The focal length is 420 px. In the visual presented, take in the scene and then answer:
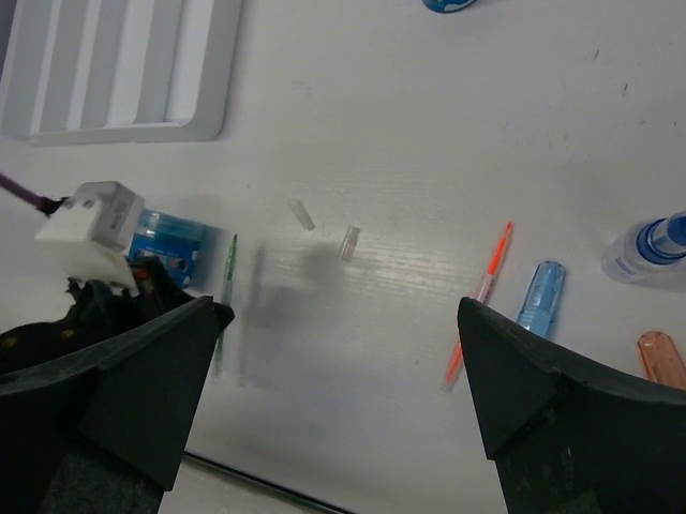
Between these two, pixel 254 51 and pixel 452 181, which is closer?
pixel 452 181

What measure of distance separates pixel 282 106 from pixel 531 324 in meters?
0.315

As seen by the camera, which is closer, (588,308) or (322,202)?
(588,308)

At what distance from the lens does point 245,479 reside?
1.311 feet

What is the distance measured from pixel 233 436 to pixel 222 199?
0.242 metres

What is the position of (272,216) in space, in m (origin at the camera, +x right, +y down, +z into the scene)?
(-0.080, -0.037, 0.423)

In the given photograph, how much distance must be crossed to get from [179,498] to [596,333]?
41.7cm

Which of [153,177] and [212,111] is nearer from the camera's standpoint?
[212,111]

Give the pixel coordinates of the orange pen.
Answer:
(480, 293)

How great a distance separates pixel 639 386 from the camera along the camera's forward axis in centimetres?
7.4

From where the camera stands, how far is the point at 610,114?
31.6 centimetres

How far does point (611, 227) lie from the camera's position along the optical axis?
308 millimetres

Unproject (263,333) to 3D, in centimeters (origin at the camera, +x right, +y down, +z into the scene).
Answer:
(-8.7, 7.8, 41.2)

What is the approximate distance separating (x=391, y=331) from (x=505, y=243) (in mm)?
119

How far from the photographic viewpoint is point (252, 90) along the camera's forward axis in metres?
0.451

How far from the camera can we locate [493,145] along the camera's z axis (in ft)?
1.140

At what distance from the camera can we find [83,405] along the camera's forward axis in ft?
0.250

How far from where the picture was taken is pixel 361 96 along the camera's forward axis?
1.312 ft
